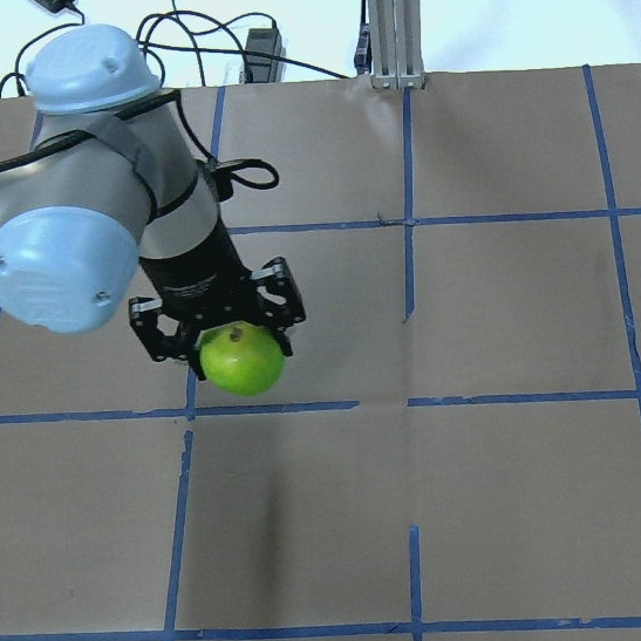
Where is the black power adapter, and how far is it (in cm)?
(267, 41), 120.5 cm
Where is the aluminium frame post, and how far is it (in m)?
(395, 20), 0.971 m
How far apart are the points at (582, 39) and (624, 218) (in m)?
0.393
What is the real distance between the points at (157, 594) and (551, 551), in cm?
39.2
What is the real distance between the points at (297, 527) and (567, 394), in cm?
31.9
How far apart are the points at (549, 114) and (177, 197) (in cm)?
62.4
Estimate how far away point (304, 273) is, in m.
0.960
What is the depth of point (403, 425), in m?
0.870
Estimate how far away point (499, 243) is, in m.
0.958
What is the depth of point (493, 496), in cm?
83.4
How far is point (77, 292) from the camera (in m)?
0.463
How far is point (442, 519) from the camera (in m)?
0.830
